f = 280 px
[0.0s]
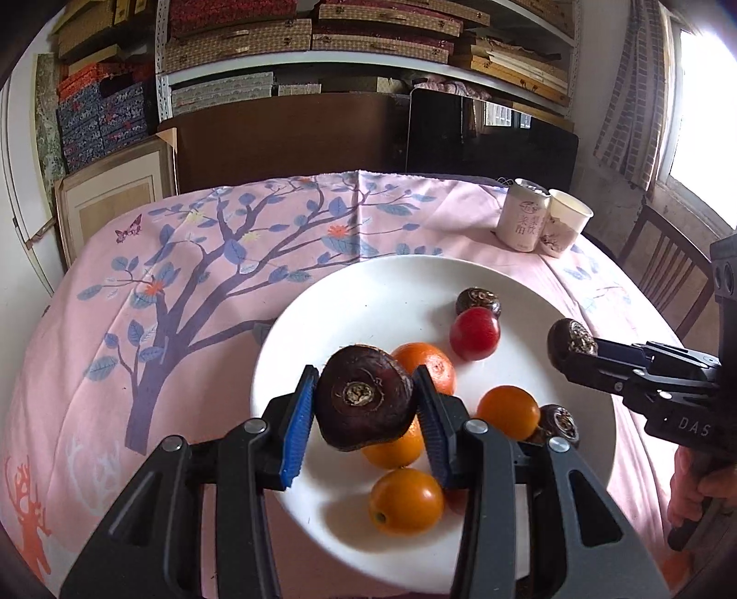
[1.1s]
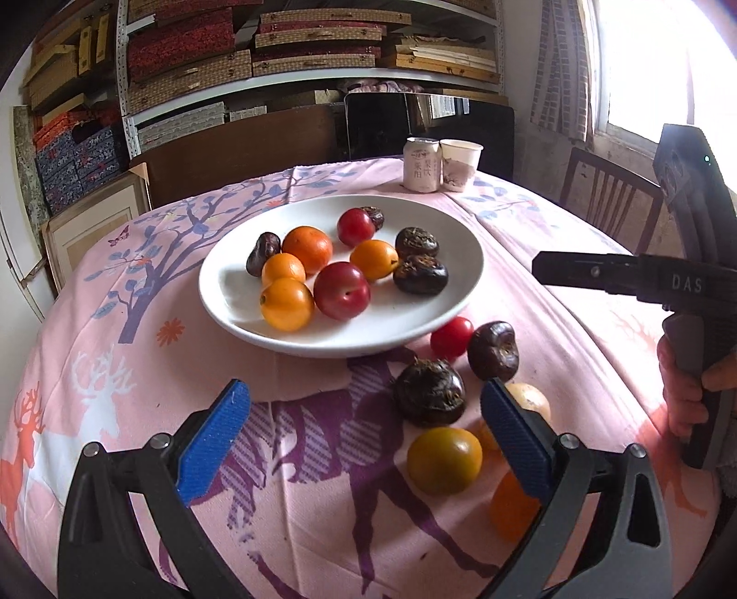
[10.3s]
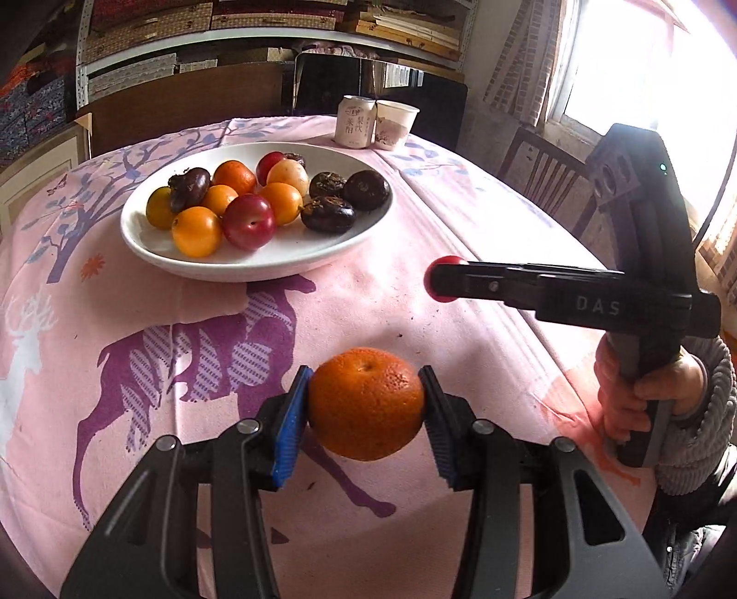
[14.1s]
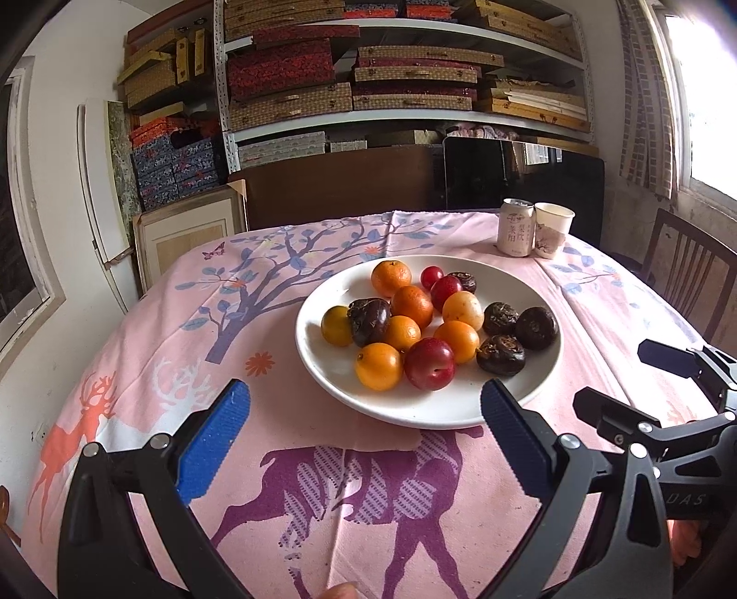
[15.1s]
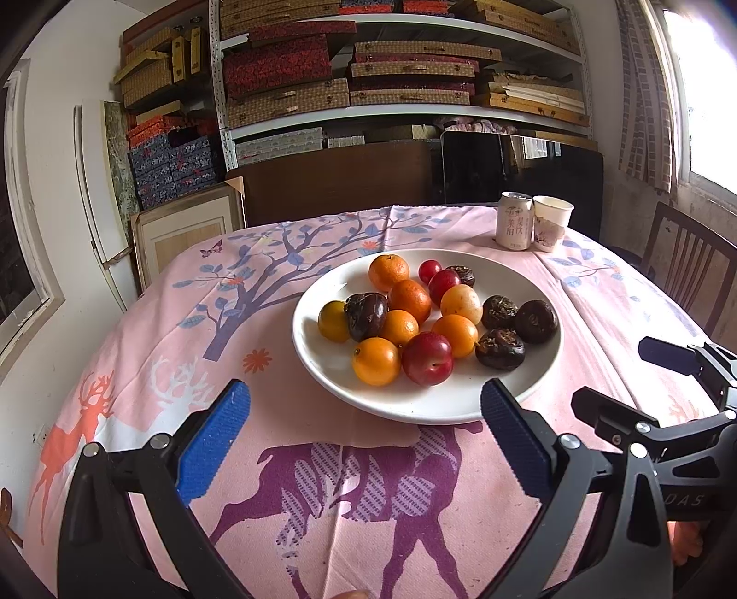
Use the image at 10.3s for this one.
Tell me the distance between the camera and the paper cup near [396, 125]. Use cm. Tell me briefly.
Looks like 40.1 cm.

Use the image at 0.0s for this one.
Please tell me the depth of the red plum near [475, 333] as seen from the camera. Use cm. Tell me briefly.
Approximately 18.5 cm.

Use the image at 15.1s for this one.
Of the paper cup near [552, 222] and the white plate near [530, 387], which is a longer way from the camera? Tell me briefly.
Looks like the paper cup.

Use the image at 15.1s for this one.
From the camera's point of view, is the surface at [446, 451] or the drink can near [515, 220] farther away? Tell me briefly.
Looks like the drink can near [515, 220].

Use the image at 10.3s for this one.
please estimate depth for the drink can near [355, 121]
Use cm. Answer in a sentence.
It's roughly 39.0 cm from the lens.

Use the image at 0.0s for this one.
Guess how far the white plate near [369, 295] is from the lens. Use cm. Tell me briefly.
23.3 cm from the camera.

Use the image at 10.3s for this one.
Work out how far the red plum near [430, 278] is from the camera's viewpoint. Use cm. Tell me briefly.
Around 16.1 cm.

